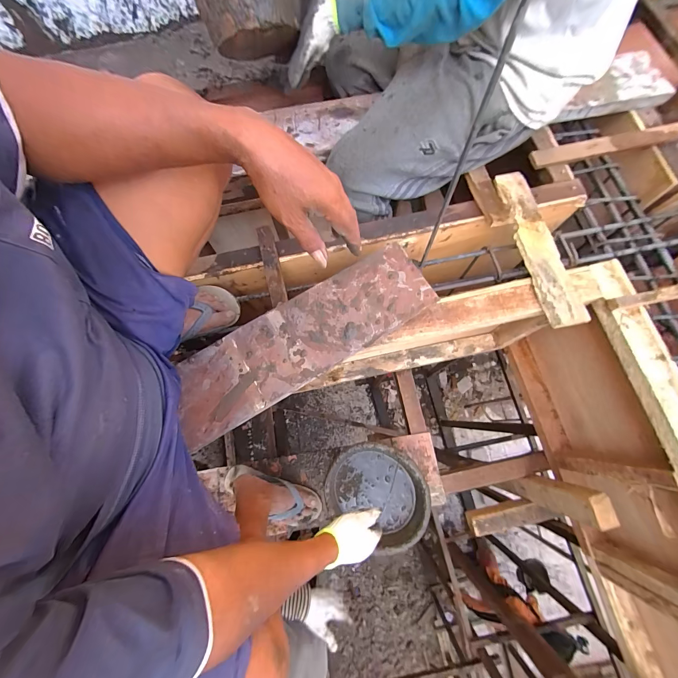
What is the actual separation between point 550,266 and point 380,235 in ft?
1.123

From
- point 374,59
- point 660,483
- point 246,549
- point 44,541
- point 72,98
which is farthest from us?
point 374,59

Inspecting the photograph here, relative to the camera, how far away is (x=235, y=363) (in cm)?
52.6

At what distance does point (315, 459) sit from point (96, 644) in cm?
72.8

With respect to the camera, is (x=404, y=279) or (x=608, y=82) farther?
(x=608, y=82)

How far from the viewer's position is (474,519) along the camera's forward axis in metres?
0.849

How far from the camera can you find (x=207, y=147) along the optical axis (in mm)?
275

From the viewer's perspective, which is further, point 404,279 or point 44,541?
point 404,279

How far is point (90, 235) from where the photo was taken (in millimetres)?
326

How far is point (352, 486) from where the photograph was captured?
2.529 feet

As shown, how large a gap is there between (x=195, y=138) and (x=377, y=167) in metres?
0.449

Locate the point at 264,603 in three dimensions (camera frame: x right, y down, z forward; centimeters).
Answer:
(-8.6, 30.5, 34.7)

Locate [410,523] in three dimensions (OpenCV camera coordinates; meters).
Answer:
(0.171, 0.442, 0.721)

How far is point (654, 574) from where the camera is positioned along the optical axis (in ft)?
2.092

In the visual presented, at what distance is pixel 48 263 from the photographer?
235mm

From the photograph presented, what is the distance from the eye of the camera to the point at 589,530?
2.627ft

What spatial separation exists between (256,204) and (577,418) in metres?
1.290

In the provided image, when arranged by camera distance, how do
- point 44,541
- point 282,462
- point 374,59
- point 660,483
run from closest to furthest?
point 44,541 → point 660,483 → point 374,59 → point 282,462

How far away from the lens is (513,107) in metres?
0.558

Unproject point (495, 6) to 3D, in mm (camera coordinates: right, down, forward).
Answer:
(218, -464, 419)

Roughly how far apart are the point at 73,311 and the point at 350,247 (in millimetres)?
286

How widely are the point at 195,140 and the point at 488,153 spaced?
584mm

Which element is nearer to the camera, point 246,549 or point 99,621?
point 99,621
